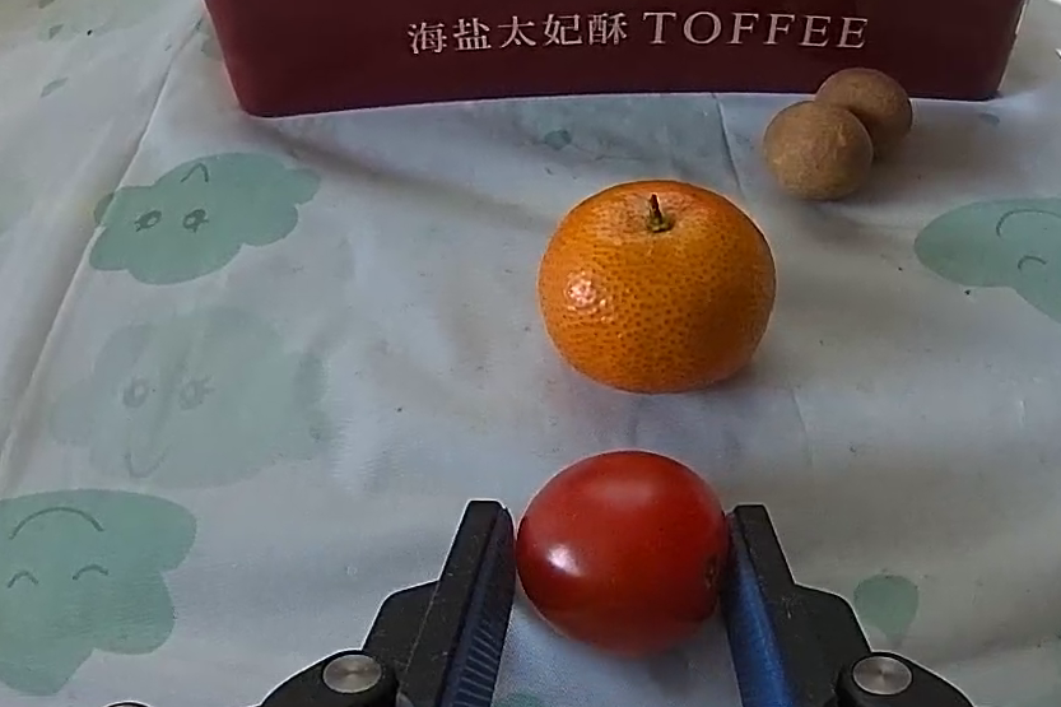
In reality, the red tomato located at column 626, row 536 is 3.0 cm wide.
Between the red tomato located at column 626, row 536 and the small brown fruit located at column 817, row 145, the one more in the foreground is the red tomato.
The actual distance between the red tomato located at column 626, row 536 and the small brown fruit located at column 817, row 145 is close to 10.4 cm.
